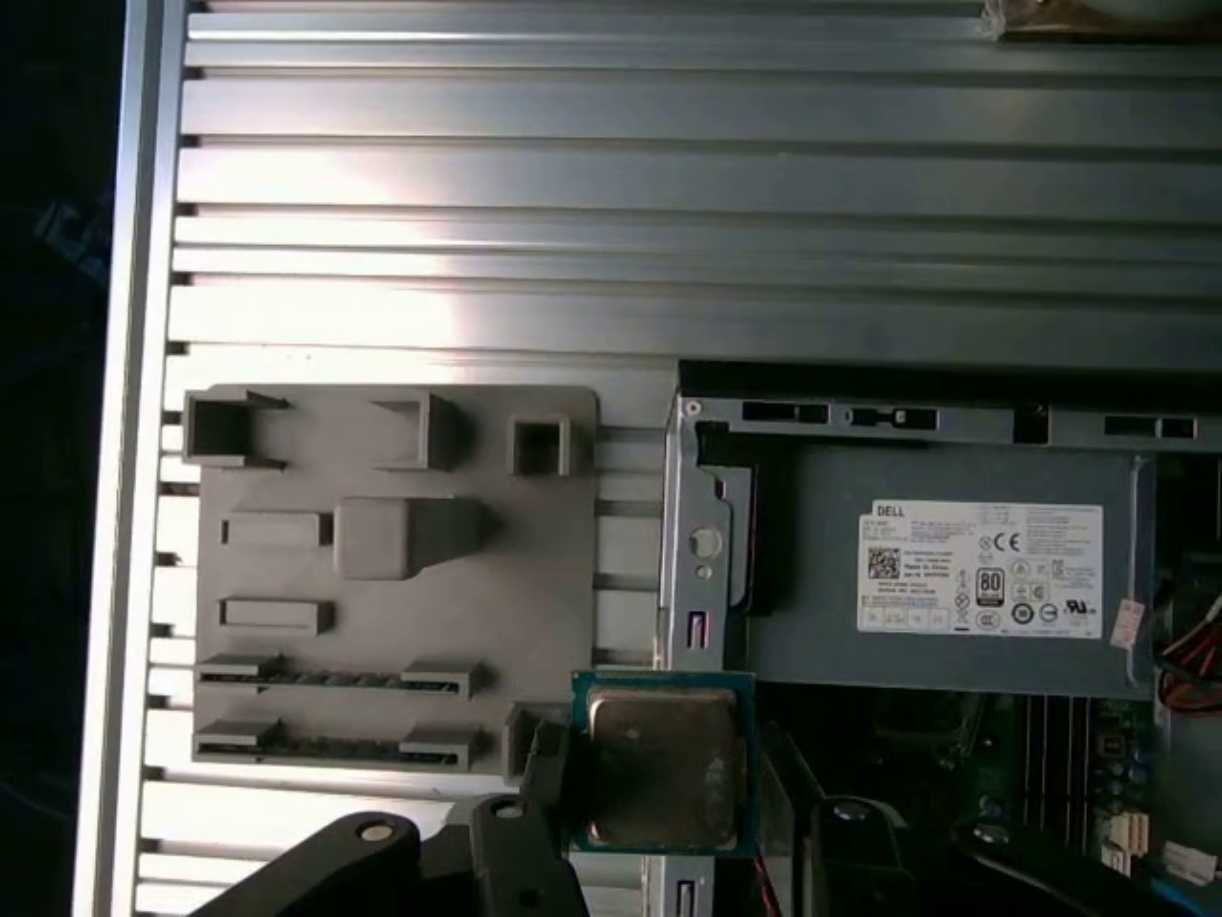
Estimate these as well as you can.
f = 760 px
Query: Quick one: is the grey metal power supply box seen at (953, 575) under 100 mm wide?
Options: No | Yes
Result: Yes
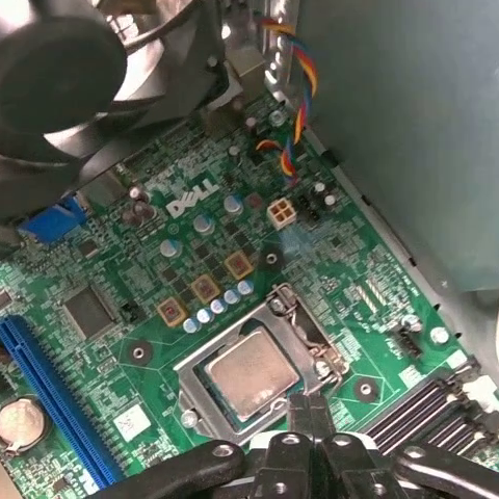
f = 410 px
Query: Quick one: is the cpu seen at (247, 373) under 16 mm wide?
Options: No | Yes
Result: No
